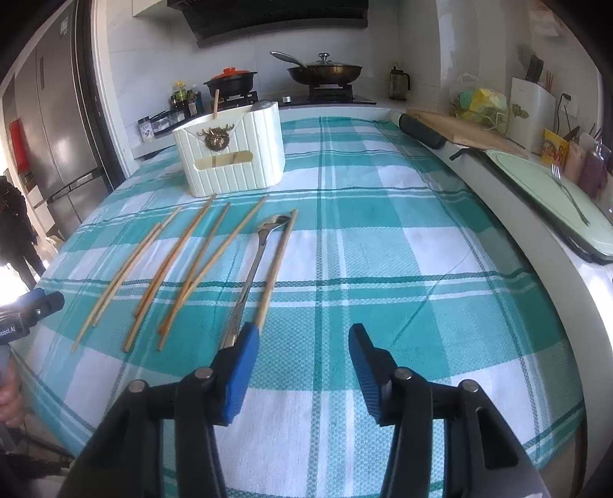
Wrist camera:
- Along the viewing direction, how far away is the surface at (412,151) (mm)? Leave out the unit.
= 439
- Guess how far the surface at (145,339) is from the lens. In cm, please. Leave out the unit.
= 17.5
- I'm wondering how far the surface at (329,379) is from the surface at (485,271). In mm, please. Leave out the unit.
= 194
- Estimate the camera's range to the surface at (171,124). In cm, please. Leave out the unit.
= 83.4
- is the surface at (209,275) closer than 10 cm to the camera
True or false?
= false
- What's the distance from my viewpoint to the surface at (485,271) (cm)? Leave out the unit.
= 19.3
